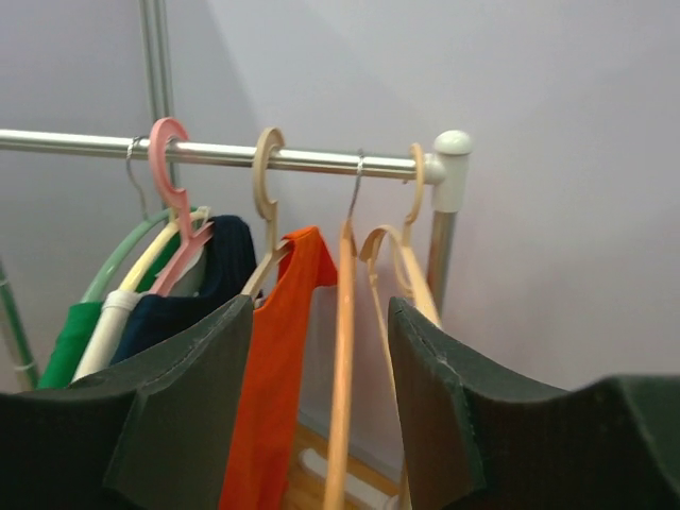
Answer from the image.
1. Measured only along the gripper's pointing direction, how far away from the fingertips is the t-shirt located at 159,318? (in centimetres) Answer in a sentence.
It's 8.8 centimeters.
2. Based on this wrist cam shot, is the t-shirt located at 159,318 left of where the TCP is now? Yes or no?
yes
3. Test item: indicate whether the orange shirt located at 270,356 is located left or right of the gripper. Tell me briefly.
Left, judging by the image.
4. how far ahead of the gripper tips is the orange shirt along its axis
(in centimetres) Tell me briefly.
9.7 centimeters or so.
